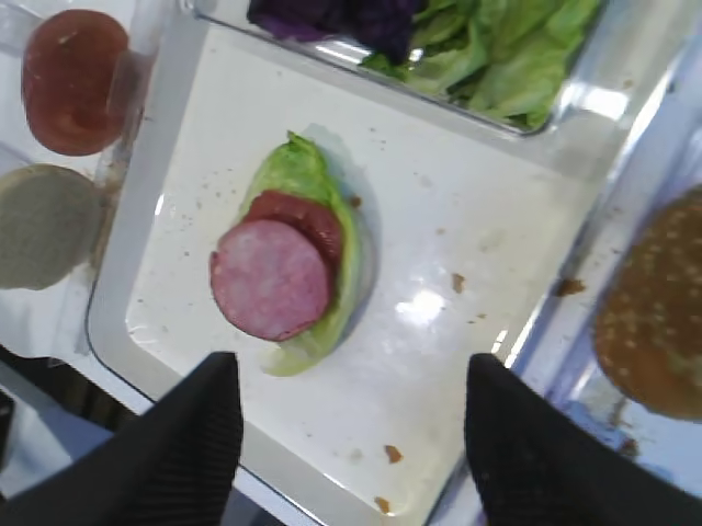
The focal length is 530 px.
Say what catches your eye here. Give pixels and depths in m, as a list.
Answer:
- patty [271,279]: 0.271 m

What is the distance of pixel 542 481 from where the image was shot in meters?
0.074

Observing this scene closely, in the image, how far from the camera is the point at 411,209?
0.279 m

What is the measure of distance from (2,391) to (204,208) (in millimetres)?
303

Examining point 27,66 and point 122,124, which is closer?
point 27,66

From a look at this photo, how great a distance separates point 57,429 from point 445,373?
38.1 centimetres

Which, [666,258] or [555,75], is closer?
[666,258]

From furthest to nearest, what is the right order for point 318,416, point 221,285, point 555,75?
point 318,416, point 221,285, point 555,75

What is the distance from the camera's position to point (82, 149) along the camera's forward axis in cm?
33.1

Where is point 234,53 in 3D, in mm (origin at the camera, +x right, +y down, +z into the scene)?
(-70, -113, 314)

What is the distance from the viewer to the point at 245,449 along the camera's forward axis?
0.333 feet

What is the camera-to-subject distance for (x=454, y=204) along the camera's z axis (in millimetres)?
270

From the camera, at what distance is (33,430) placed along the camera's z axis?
1.562 ft

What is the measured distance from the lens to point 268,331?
0.903ft

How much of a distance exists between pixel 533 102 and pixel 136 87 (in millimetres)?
231

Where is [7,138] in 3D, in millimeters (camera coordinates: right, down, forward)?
(-263, -82, 409)

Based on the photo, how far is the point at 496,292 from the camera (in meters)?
0.266

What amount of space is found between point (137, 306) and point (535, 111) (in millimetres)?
284
